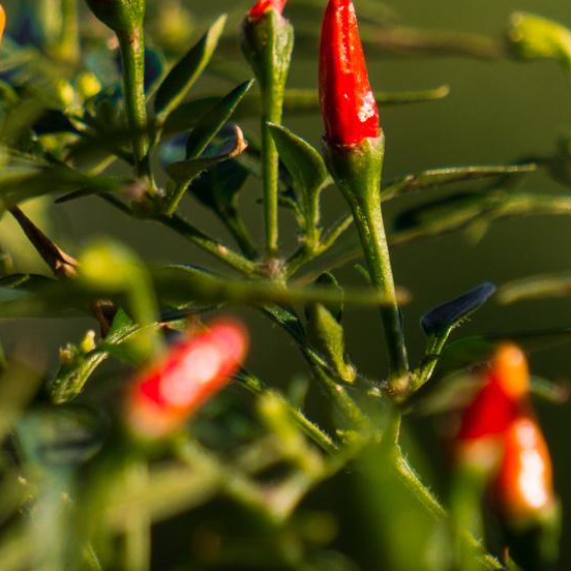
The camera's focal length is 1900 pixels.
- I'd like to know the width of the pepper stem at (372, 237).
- 5 mm
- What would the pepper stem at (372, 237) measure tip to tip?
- 41 mm
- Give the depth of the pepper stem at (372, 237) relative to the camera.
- 303 mm
